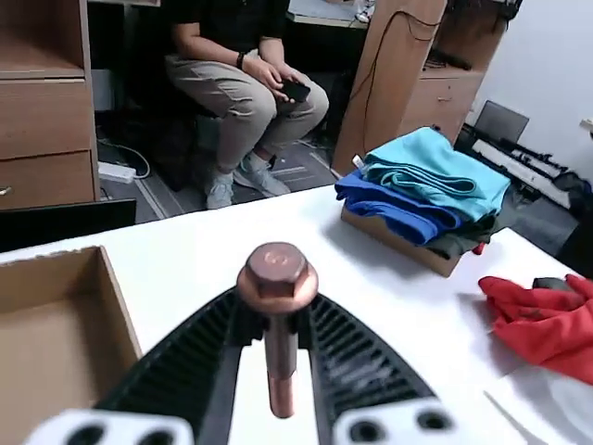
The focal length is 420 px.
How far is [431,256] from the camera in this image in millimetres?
483

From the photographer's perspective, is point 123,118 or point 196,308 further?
point 123,118

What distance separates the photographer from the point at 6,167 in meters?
1.01

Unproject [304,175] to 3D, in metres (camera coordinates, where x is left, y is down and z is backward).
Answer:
(-0.037, -0.233, -2.104)

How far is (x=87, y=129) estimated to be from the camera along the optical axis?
106.7 centimetres

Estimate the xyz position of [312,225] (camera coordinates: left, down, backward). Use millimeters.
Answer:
(-19, 5, -517)

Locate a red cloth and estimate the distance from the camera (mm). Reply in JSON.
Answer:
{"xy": [548, 320], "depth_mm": 371}

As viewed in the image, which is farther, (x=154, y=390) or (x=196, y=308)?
(x=196, y=308)

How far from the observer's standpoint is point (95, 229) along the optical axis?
1.02m

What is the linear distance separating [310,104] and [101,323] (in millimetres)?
1354

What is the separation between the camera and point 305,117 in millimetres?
1600

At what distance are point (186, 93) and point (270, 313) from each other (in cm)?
150.9

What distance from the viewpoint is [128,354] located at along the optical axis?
294mm

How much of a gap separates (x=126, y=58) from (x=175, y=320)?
5.472ft

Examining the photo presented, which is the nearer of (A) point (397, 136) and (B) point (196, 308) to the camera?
(B) point (196, 308)

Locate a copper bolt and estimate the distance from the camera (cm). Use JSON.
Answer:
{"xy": [279, 277], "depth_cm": 11.2}

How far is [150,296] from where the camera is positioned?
0.38 meters

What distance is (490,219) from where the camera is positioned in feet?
1.50

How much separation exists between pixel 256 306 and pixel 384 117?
1816mm
